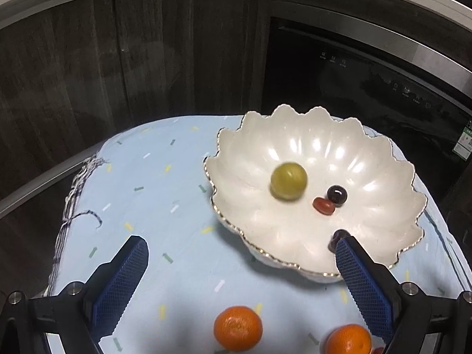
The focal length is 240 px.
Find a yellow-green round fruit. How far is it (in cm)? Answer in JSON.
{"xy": [289, 179], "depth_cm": 29.4}
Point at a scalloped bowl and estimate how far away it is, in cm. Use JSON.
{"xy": [285, 234], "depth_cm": 27.9}
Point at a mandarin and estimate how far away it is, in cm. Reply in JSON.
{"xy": [239, 325], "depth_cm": 17.7}
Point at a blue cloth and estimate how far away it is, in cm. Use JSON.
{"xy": [145, 184], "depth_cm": 32.7}
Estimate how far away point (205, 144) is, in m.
0.404
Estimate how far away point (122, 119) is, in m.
0.481
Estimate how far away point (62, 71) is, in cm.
32.1
